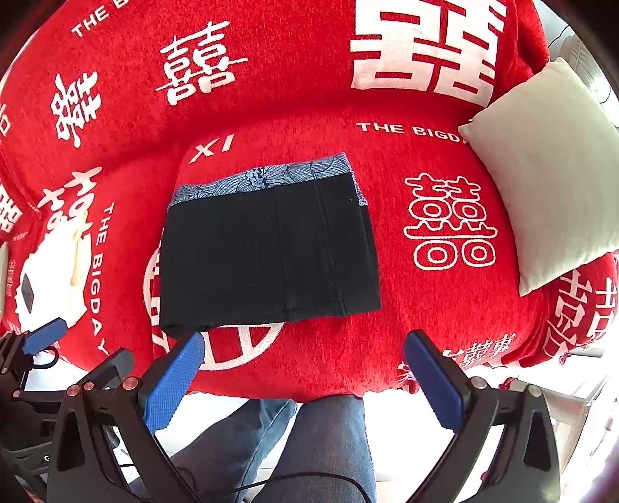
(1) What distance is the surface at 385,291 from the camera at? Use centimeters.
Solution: It's roughly 31.1 centimeters from the lens.
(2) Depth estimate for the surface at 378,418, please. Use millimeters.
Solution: Looks like 748 millimeters.
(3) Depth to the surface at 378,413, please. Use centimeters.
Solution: Around 75.2 centimeters.
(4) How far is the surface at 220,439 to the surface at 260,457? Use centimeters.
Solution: 8.5 centimeters or so.
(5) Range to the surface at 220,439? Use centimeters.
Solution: About 31.7 centimeters from the camera.
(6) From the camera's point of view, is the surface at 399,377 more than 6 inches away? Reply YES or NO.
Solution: YES.
